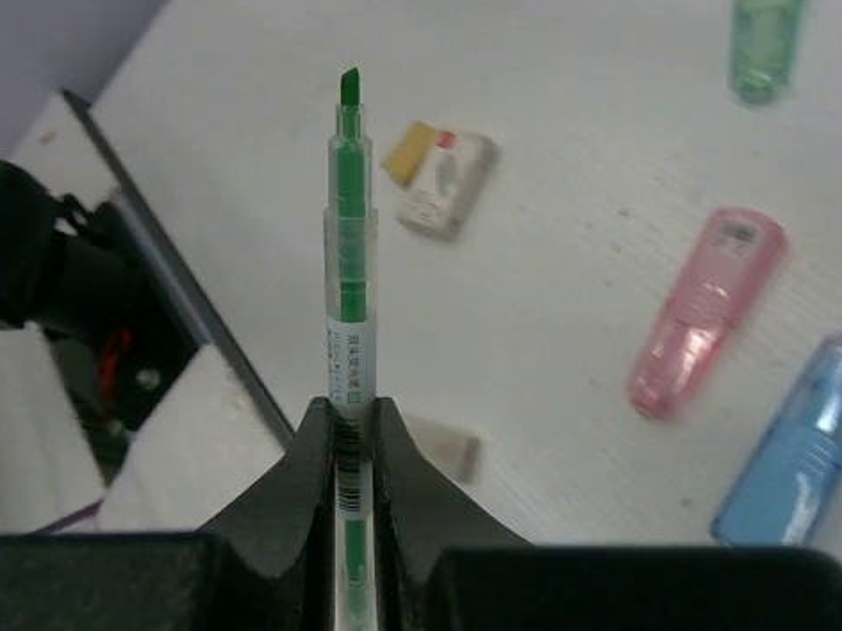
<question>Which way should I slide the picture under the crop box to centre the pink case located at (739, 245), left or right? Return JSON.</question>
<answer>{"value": "left"}</answer>
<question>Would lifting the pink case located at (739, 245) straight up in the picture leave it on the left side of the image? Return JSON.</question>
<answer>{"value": "no"}</answer>
